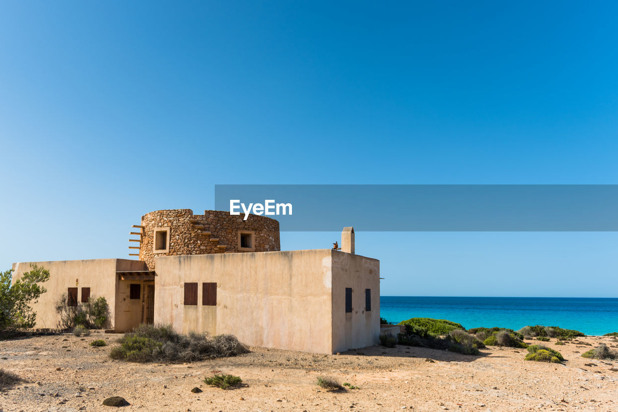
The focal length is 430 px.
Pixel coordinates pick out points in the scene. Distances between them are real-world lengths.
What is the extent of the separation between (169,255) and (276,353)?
8.02 m

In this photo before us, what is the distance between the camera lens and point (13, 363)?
11.6 metres

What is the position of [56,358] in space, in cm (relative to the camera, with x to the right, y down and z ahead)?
(-728, 441, 1243)

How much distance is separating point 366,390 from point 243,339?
22.6 ft

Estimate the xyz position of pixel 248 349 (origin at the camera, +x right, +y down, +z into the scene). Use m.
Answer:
(-1.99, 4.71, 14.13)

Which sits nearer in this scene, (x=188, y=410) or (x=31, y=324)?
(x=188, y=410)

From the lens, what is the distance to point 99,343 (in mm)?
14988

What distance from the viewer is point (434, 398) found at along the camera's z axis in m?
8.56

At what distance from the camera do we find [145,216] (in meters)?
22.4

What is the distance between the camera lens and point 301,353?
13376 millimetres

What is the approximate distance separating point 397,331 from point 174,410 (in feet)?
42.1

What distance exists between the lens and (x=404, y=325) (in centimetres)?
2056

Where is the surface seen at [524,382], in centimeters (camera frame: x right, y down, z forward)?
(523, 431, 1048)

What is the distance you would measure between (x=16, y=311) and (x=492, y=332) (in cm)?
2433

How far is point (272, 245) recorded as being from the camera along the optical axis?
22899 mm

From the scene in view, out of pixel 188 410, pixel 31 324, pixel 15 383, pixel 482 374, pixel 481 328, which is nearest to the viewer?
pixel 188 410

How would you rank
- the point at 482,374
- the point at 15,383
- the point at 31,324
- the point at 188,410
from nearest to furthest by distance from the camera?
1. the point at 188,410
2. the point at 15,383
3. the point at 482,374
4. the point at 31,324

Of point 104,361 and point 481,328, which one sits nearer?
point 104,361

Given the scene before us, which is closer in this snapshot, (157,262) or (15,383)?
(15,383)

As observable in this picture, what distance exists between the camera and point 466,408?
7911 millimetres

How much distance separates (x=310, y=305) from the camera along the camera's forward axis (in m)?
13.6

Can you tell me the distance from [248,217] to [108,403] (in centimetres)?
1424

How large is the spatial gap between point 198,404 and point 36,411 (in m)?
2.64
